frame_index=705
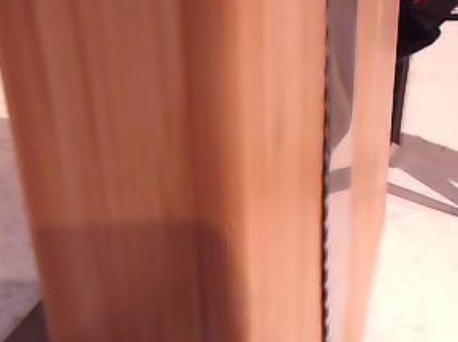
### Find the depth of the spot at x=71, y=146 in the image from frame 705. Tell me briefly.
Estimated at 0.087 m.

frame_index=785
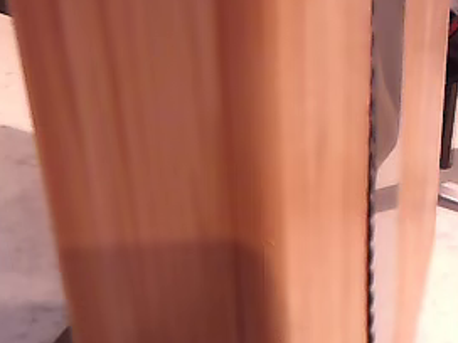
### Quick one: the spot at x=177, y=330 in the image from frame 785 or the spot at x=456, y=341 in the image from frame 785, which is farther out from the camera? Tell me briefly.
the spot at x=456, y=341 in the image from frame 785

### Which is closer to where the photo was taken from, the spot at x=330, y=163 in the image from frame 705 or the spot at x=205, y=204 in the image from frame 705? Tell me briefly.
Going with the spot at x=205, y=204 in the image from frame 705.

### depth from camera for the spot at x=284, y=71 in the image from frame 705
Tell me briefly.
Depth: 0.104 m.

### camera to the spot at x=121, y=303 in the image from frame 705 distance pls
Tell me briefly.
0.094 m from the camera.

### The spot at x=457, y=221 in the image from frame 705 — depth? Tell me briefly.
Roughly 0.432 m from the viewpoint.

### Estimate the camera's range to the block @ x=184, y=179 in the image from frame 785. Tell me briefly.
Roughly 0.087 m from the viewpoint.

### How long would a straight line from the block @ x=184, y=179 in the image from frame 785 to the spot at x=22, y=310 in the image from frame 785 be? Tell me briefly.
It comes to 0.209 m.

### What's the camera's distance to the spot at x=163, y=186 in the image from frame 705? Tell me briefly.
0.087 m or so.

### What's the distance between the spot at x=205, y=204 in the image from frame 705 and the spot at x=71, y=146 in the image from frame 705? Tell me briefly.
Looks like 0.018 m.

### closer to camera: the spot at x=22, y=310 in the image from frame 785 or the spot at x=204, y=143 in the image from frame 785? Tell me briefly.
The nearer one is the spot at x=204, y=143 in the image from frame 785.

